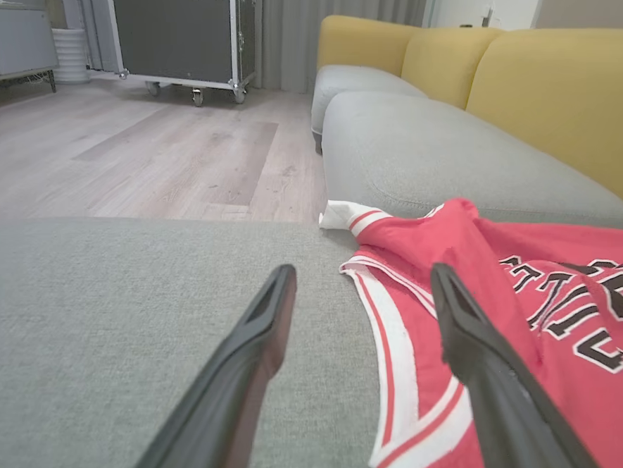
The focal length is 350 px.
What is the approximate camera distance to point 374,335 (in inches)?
8.23

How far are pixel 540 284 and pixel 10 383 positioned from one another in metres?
0.331

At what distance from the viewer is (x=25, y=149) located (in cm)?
148.1

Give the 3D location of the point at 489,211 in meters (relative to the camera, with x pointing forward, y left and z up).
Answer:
(0.535, -0.293, 0.037)

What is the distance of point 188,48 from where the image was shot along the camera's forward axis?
220.9 cm

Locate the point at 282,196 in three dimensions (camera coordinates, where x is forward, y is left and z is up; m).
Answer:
(1.274, 0.099, 0.134)

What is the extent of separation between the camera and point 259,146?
5.744ft

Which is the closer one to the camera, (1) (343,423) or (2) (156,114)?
(1) (343,423)

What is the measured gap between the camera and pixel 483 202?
537 mm

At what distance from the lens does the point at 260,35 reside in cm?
309.0

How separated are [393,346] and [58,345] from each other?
0.191 metres

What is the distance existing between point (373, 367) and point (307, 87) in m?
3.419

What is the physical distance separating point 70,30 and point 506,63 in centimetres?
270.2

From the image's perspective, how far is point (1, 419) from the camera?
168 millimetres

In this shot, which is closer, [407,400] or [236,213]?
[407,400]

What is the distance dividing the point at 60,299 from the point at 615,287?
1.260 feet

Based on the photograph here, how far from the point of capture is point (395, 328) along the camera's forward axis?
21.2 centimetres

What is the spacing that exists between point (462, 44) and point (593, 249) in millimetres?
1567

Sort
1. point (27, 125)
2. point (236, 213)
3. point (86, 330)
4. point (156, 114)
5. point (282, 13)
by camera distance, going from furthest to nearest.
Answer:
point (282, 13) > point (156, 114) > point (27, 125) > point (236, 213) > point (86, 330)

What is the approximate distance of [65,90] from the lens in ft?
8.007

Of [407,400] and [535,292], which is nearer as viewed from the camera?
[407,400]

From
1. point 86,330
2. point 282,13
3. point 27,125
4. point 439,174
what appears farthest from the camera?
point 282,13

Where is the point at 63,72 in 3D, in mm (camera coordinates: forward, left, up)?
(2550, 1667, 1089)
